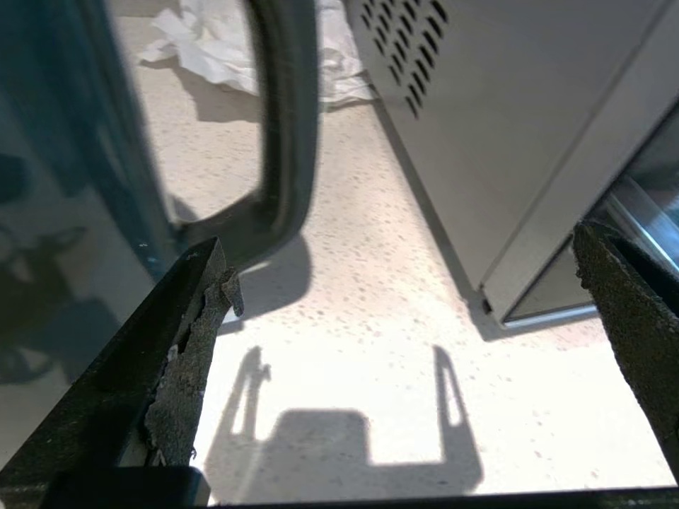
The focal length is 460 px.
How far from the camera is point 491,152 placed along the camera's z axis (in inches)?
9.36

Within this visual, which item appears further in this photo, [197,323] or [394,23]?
[394,23]

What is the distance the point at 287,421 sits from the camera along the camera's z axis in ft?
0.751

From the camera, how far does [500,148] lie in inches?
9.07

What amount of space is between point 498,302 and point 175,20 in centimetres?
34.6

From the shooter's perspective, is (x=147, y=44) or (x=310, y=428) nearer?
(x=310, y=428)

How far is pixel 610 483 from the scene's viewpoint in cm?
23.0

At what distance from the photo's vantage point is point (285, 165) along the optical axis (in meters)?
0.155

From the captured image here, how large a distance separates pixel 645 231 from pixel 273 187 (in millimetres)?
296

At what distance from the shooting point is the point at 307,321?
0.876 feet

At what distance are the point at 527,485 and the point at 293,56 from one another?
0.741ft

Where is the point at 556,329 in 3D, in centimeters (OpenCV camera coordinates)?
(14.3, 4.9, 28.9)

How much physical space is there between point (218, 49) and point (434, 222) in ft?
0.760

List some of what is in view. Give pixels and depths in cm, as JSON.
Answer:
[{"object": "loop handle", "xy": [283, 128], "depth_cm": 14.4}]

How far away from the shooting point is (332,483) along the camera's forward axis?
0.214 metres

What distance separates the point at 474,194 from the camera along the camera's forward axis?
260mm

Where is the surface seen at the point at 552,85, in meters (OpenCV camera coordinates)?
(0.091, -0.072, 0.188)

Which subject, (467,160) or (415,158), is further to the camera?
(415,158)
